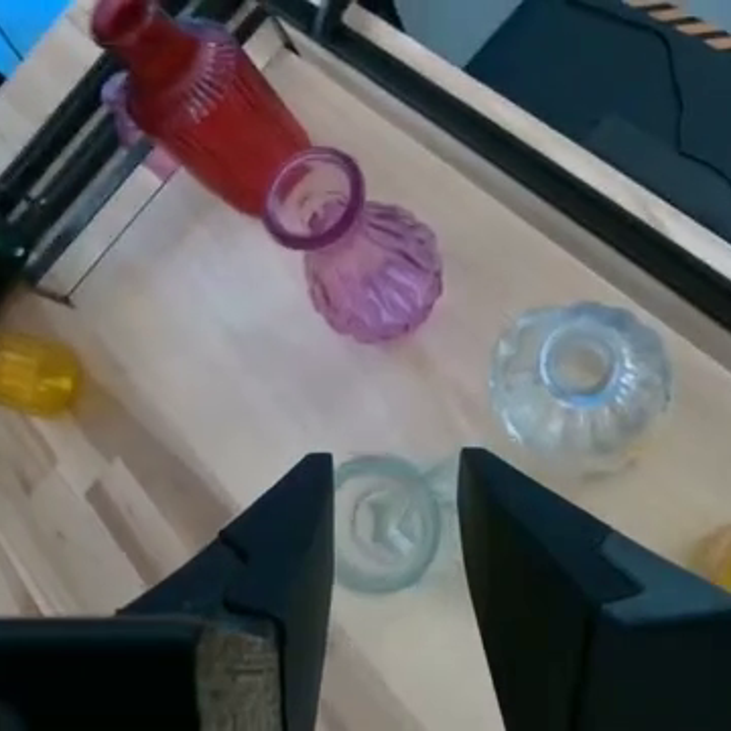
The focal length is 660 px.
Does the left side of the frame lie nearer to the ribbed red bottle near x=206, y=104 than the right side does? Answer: yes
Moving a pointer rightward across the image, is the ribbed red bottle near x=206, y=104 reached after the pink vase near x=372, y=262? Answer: no
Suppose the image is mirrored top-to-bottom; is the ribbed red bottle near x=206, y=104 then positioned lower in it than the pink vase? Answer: yes
